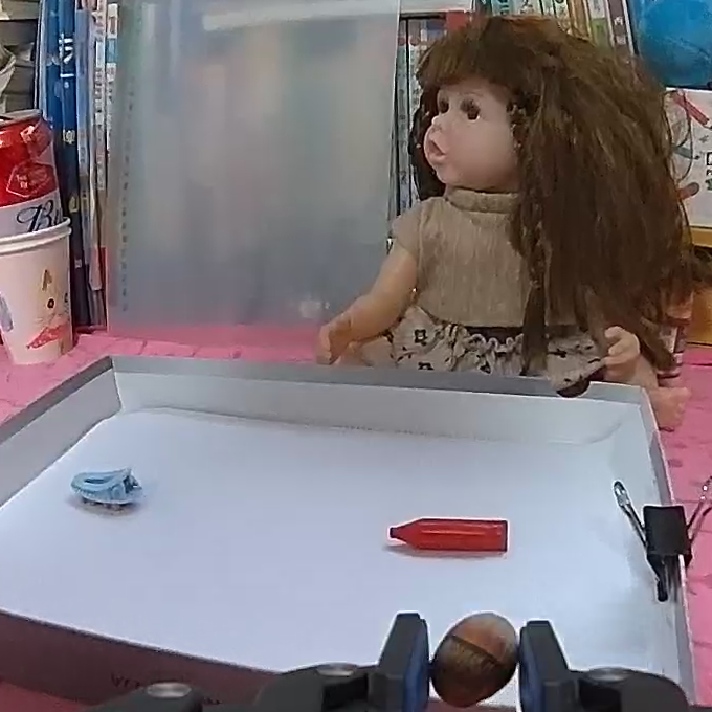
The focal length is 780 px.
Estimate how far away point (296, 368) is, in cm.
41.4
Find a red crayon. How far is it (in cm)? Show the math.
Pixel: (425, 534)
Endpoints: (390, 535), (507, 535)
Span in pixels = 507 - 390 = 117 px
Real span: about 4.7 cm
Depth = focal length * real span / span in pixels = 780 * 4.7 / 117 = 31.3 cm
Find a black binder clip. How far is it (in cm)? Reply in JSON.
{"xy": [664, 530], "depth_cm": 26.8}
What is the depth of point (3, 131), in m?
0.436
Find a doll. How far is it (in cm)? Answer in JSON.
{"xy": [547, 256], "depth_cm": 42.6}
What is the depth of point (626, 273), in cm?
41.1
